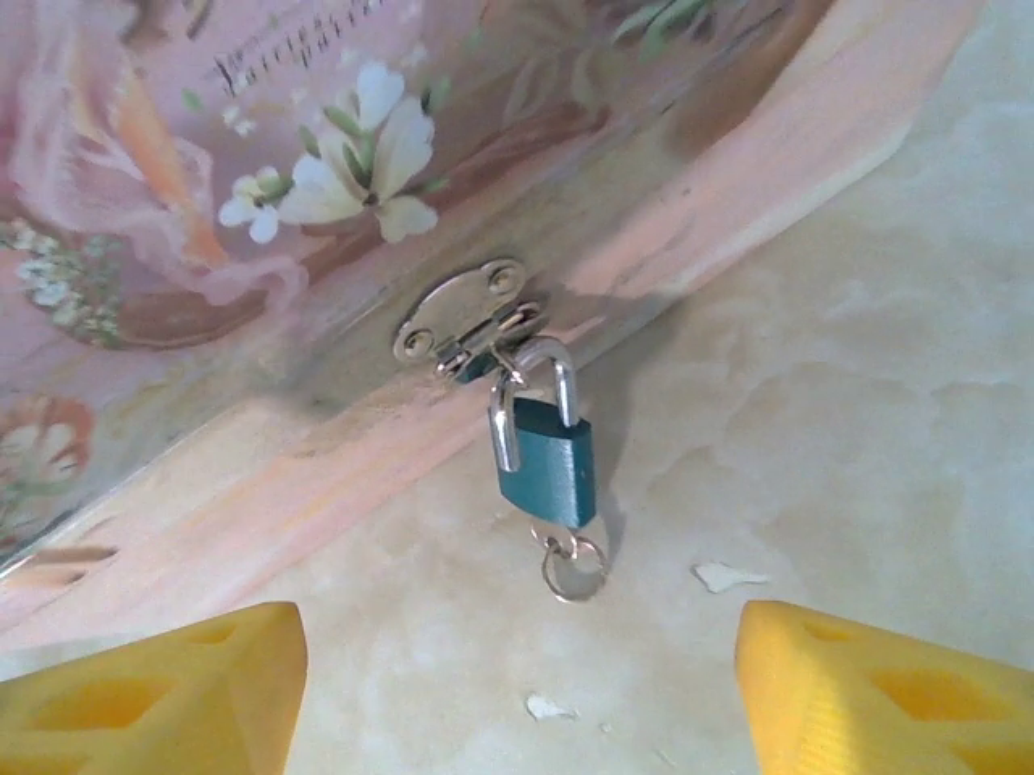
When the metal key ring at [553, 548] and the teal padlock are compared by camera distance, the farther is the metal key ring.
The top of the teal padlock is 4.6 centimeters above the table.
